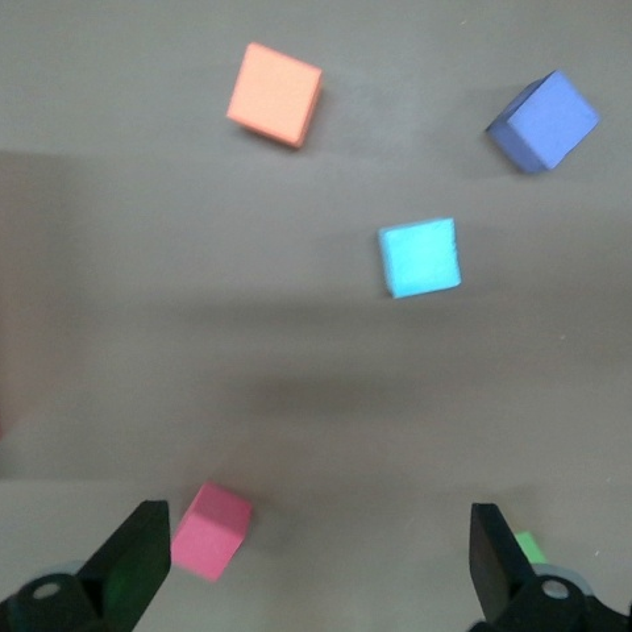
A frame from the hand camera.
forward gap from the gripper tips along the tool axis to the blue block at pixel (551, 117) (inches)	11.2
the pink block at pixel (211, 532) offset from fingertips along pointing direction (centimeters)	32.7
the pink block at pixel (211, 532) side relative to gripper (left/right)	left
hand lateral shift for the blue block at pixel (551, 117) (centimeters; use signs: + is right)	17.6
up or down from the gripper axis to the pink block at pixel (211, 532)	down
